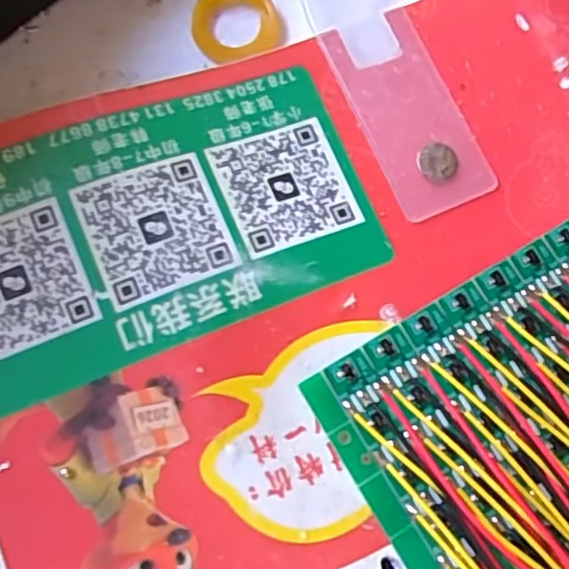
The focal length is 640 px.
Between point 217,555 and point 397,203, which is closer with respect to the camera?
point 217,555

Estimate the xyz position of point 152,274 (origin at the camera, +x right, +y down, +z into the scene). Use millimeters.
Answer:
(-24, -2, 114)

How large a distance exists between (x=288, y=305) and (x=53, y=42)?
7.5 centimetres

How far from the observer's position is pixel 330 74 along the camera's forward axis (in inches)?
5.22

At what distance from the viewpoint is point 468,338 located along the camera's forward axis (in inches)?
4.72

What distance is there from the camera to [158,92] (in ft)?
0.405

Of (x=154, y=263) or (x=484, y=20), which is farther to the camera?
(x=484, y=20)

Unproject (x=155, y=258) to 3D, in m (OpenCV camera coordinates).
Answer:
(-0.023, -0.005, 0.115)

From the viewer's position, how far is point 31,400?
110 millimetres

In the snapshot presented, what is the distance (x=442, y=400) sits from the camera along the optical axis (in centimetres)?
11.6

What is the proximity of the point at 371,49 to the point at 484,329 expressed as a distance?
62 millimetres

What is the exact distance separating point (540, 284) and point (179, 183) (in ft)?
0.233

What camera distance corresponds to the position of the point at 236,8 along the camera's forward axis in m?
0.137

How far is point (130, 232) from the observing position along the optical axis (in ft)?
0.377

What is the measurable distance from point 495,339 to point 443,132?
0.043m

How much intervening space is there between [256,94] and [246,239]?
0.103 feet

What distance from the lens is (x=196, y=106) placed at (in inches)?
4.92

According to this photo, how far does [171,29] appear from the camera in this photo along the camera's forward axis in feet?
0.443

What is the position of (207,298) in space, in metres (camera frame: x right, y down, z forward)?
(-0.014, 0.002, 0.115)

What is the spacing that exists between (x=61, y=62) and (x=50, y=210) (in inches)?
1.48
